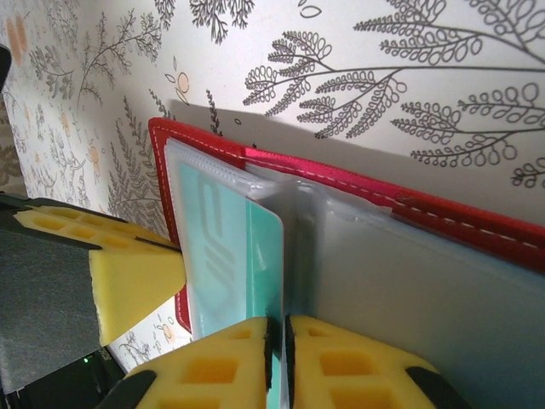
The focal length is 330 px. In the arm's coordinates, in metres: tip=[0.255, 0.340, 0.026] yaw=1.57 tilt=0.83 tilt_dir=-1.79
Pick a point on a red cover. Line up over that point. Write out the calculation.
Red cover: at (515, 240)
Going straight down, the gripper lands at: (279, 331)
Offset right in the image ~ 0.048 m
Offset up in the image ~ 0.038 m
Image right, in the arm's axes = (cos(yaw), sin(yaw)) = (cos(1.57), sin(1.57)) = (0.001, 1.000)
Image up, in the arm's axes = (-sin(yaw), cos(yaw)) = (-1.000, 0.001)
Move = offset right * image right + offset up * image up = 0.048 * (0.001, 1.000) + 0.038 * (-1.000, 0.001) = (-0.038, 0.048) m
Target = tip + move = (0.255, 0.340) + (-0.038, 0.048) = (0.217, 0.388) m
Length of the move = sqrt((-0.038)**2 + 0.048**2) = 0.061 m
Already lined up (within 0.02 m)? 0.061 >= 0.02, so no
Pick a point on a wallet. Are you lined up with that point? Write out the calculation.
Wallet: at (436, 277)
Going straight down, the gripper lands at: (279, 331)
Offset right in the image ~ 0.038 m
Offset up in the image ~ 0.029 m
Image right, in the arm's axes = (cos(yaw), sin(yaw)) = (cos(1.57), sin(1.57)) = (0.001, 1.000)
Image up, in the arm's axes = (-sin(yaw), cos(yaw)) = (-1.000, 0.001)
Move = offset right * image right + offset up * image up = 0.038 * (0.001, 1.000) + 0.029 * (-1.000, 0.001) = (-0.029, 0.038) m
Target = tip + move = (0.255, 0.340) + (-0.029, 0.038) = (0.226, 0.378) m
Length of the move = sqrt((-0.029)**2 + 0.038**2) = 0.048 m
Lined up (within 0.02 m)? 0.048 >= 0.02, so no
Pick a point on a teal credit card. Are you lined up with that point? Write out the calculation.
Teal credit card: at (232, 238)
Going straight down, the gripper lands at: (279, 331)
Offset right in the image ~ -0.020 m
Offset up in the image ~ 0.022 m
Image right, in the arm's axes = (cos(yaw), sin(yaw)) = (cos(1.57), sin(1.57)) = (0.001, 1.000)
Image up, in the arm's axes = (-sin(yaw), cos(yaw)) = (-1.000, 0.001)
Move = offset right * image right + offset up * image up = -0.020 * (0.001, 1.000) + 0.022 * (-1.000, 0.001) = (-0.022, -0.020) m
Target = tip + move = (0.255, 0.340) + (-0.022, -0.020) = (0.233, 0.320) m
Length of the move = sqrt((-0.022)**2 + (-0.020)**2) = 0.030 m
Lined up (within 0.02 m)? 0.030 >= 0.02, so no
